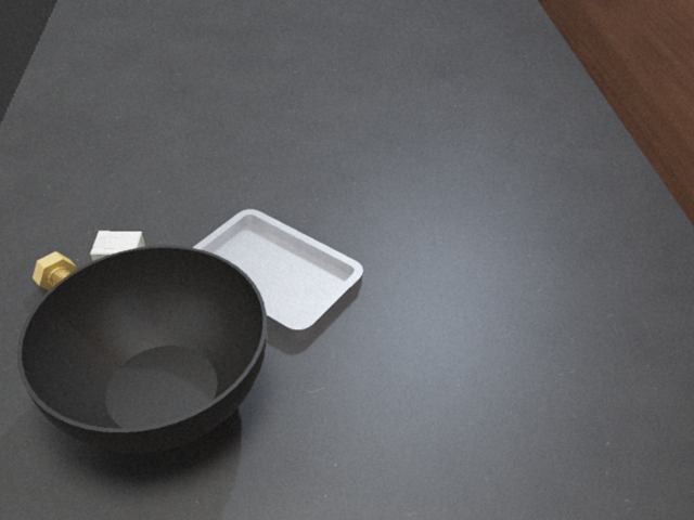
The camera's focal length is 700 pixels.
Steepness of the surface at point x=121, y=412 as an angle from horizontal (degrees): 0
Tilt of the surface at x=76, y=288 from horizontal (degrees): 83
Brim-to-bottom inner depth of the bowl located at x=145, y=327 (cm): 6
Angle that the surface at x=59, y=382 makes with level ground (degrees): 55
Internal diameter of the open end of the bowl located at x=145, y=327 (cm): 14
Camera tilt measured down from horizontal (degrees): 44
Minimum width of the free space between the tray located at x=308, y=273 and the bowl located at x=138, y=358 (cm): 3
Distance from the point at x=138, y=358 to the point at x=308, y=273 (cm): 14
